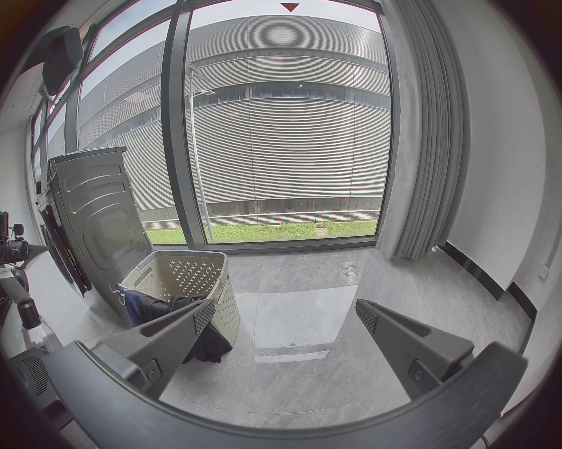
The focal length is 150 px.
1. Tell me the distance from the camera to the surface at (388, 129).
I'd say 85 centimetres.
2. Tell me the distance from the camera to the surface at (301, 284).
I'd say 85 centimetres.
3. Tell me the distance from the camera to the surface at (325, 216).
I'd say 113 centimetres.
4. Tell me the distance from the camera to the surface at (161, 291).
I'd say 54 centimetres.
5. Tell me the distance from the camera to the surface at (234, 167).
I'd say 95 centimetres.
